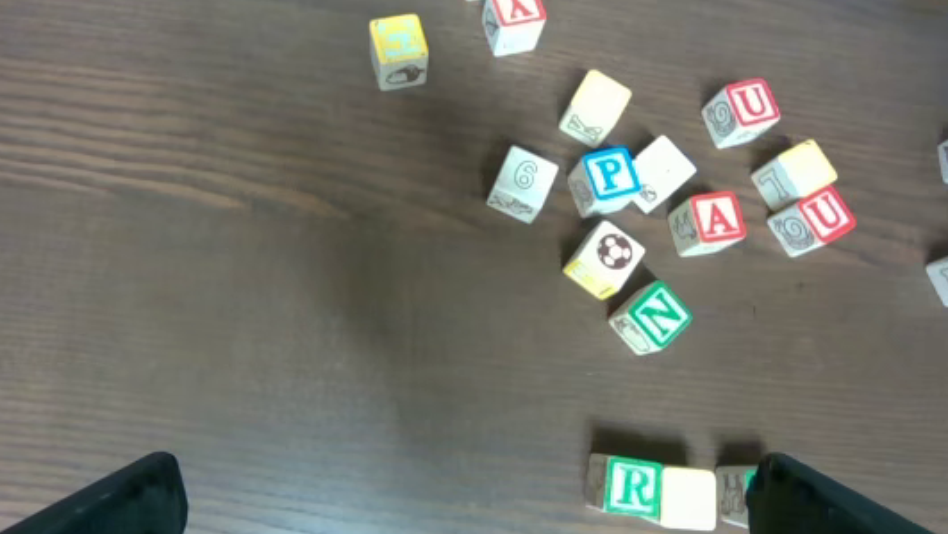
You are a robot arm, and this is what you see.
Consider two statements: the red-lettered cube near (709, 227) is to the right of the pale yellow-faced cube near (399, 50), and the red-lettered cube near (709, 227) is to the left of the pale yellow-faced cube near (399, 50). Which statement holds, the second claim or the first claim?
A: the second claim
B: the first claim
B
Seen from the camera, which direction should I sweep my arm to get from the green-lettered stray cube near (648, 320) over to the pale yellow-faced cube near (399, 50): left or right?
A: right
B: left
B
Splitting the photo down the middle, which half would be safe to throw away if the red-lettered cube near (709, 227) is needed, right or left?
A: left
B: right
A
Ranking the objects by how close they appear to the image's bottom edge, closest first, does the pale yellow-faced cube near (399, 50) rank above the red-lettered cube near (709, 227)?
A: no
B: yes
A
